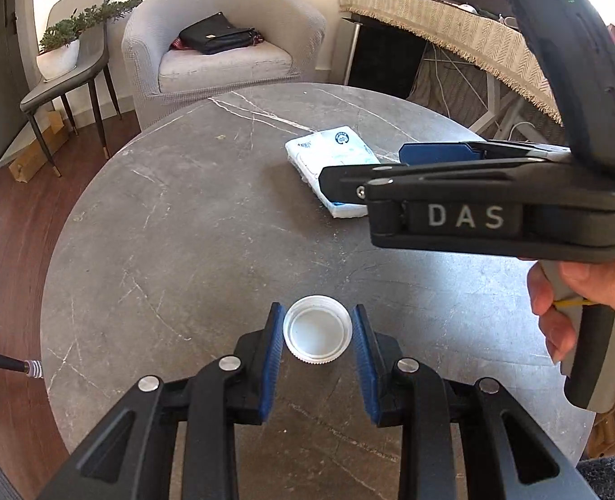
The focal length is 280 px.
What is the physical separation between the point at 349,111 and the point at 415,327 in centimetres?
23.4

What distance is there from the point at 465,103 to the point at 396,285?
57.72 inches

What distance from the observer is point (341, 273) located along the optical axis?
15.7cm

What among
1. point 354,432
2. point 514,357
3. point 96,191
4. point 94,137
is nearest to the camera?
point 354,432

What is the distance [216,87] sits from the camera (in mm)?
789

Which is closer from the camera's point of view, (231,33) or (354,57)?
(231,33)

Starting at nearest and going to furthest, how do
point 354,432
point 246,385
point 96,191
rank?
point 246,385, point 354,432, point 96,191

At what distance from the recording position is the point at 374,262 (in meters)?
0.163

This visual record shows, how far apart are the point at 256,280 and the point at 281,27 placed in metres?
1.106

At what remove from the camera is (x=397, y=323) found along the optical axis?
5.59 inches

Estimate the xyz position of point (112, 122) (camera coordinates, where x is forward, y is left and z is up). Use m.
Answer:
(1.129, 1.086, 0.686)

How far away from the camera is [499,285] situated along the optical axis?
0.163 m

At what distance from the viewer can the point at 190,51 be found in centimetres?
82.5

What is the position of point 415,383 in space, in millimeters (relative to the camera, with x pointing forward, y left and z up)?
(69, -31, -39)

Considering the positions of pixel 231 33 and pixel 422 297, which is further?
pixel 231 33

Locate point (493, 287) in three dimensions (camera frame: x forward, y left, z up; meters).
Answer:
(0.161, -0.130, -0.027)

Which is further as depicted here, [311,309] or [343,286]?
[343,286]

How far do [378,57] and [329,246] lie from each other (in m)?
1.508

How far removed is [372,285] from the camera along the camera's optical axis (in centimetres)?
15.4

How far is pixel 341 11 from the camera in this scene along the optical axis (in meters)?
1.125

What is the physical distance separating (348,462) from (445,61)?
1.719 metres

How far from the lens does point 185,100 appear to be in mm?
783

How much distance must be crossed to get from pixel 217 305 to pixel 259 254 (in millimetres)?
39
